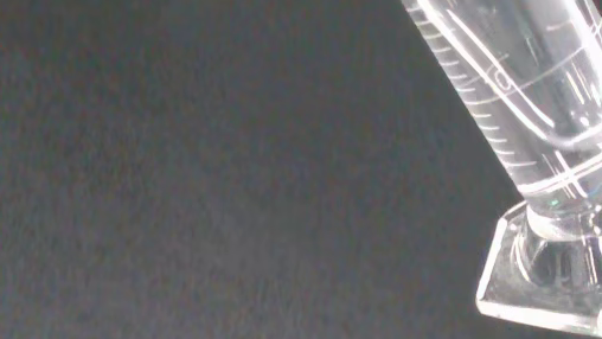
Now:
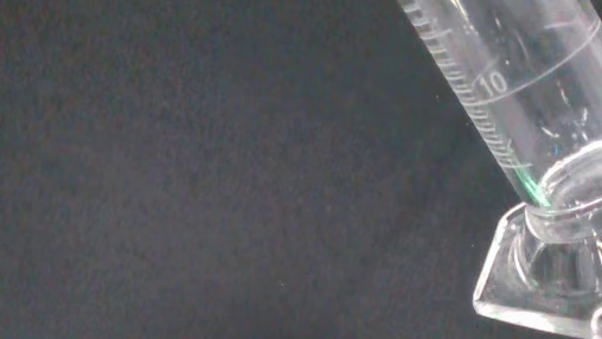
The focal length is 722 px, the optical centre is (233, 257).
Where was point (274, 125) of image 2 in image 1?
[336, 291]
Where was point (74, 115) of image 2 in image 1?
[117, 265]
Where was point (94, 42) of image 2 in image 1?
[147, 189]
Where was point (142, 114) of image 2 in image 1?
[191, 269]
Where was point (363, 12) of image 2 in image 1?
[442, 176]
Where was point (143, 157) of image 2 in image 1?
[187, 316]
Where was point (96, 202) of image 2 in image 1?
out of view
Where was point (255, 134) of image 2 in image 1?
[314, 300]
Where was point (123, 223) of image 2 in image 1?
out of view
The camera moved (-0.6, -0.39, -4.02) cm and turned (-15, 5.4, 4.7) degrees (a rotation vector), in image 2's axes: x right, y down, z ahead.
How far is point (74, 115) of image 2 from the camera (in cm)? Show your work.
Match in image 1: (117, 265)
Lens distortion: small
With the camera's turn undone = (117, 265) rotated by (15, -5.4, -4.7) degrees = (34, 83)
Disparity in x = 34 - 74 = -40 px
Pixels from centre = 34 - 233 = -199 px
Depth = (focal length * move right - pixels from centre * move ahead) / disparity = (722 * (-0.6) - (-199) * (-4.02)) / (-40) = (-433.2 - 799.98) / (-40) = -1233.18 / (-40) = 30.8 cm
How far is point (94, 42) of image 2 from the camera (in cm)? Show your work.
Match in image 1: (147, 189)
Lens distortion: small
With the camera's turn undone = (147, 189) rotated by (15, -5.4, -4.7) degrees = (55, -3)
Disparity in y = -3 - 42 = -45 px
Pixels from centre = -3 - 257 = -260 px
Depth = (focal length * move down - pixels from centre * move ahead) / disparity = (722 * (-0.39) - (-260) * (-4.02)) / (-45) = (-281.58 - 1045.2) / (-45) = -1326.78 / (-45) = 29.5 cm
